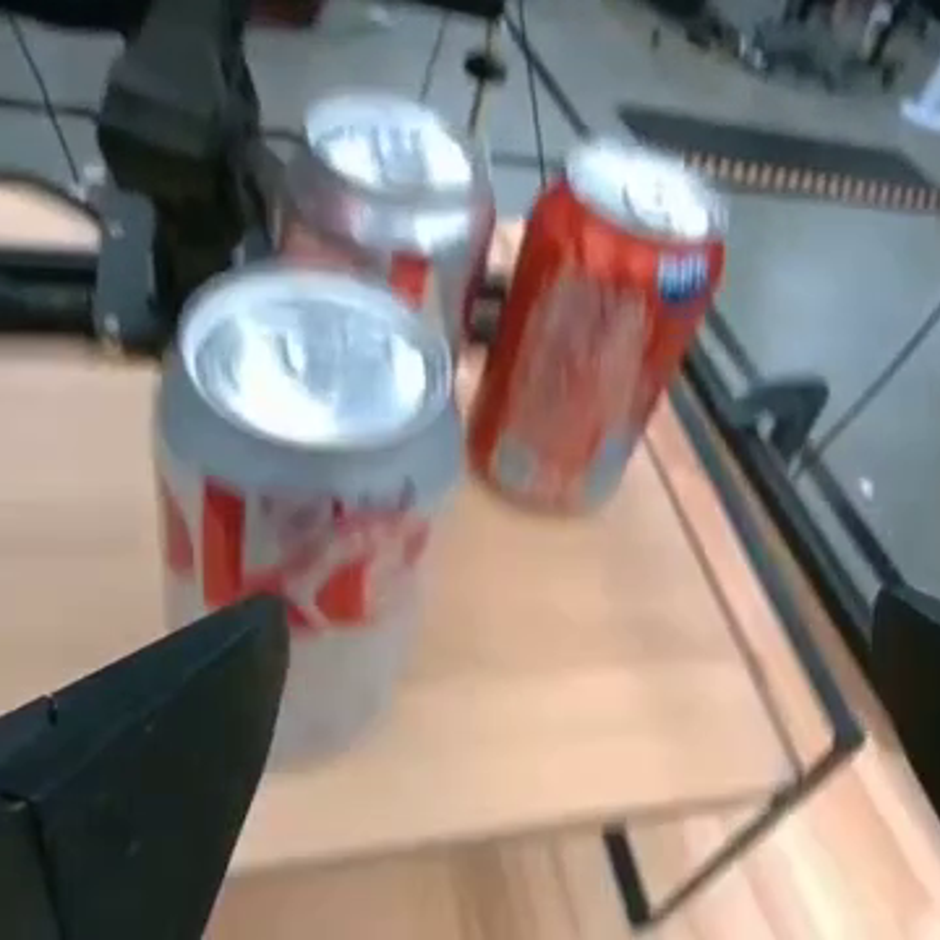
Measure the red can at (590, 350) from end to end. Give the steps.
Physical size: about 13.2 cm
Endpoints: (538, 507), (656, 155)
Size in pixels = sqrt((656 - 538)^2 + (507 - 155)^2) = 371 px
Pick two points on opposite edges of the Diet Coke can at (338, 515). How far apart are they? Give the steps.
Physical size: about 5.8 cm
Endpoints: (163, 515), (434, 515)
Size in pixels = 434 - 163 = 271 px
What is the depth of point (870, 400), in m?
2.286
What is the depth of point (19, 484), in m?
0.279
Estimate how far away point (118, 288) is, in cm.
53.4
